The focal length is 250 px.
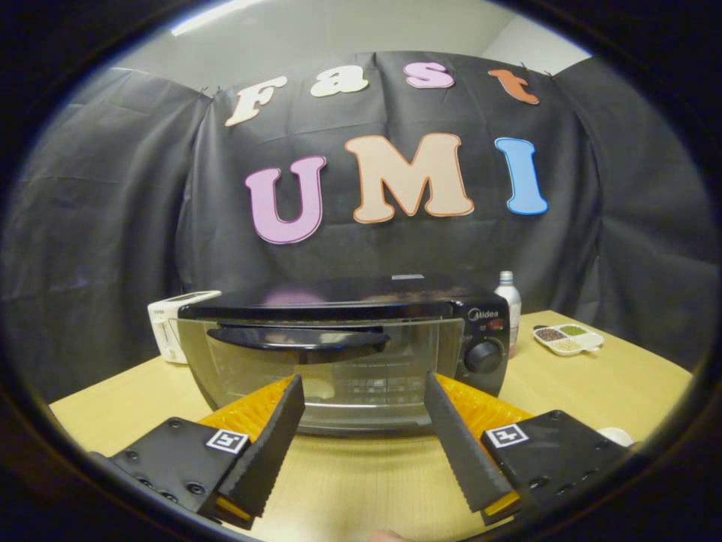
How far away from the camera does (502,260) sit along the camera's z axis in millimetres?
649

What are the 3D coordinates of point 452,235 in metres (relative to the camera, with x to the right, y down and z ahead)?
(0.256, -0.117, 0.655)

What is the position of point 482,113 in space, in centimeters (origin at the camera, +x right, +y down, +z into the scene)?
(40.3, -62.0, 58.7)

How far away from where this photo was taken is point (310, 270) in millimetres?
745

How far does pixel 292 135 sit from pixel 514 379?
38.47 inches

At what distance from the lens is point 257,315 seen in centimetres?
20.9

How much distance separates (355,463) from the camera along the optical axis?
7.69 inches

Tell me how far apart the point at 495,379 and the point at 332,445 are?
0.214 meters

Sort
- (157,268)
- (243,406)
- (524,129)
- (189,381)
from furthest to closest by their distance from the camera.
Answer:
(157,268) > (524,129) > (189,381) > (243,406)

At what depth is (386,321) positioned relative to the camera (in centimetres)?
19.8

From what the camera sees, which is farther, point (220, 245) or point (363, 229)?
point (220, 245)

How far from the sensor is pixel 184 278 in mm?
822

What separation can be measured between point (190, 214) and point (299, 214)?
1.680ft

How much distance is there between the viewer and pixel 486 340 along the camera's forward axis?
0.608 ft

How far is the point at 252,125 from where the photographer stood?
0.741 meters

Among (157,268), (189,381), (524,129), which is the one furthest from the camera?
(157,268)

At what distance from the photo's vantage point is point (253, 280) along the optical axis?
2.618ft

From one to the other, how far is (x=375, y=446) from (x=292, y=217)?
71.0 centimetres

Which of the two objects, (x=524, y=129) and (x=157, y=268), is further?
(x=157, y=268)

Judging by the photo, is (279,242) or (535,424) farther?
(279,242)

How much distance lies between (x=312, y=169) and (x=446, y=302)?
67.1cm

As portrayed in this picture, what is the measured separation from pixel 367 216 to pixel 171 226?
795mm

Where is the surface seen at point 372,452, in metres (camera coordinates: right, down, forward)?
(0.012, 0.244, 0.214)
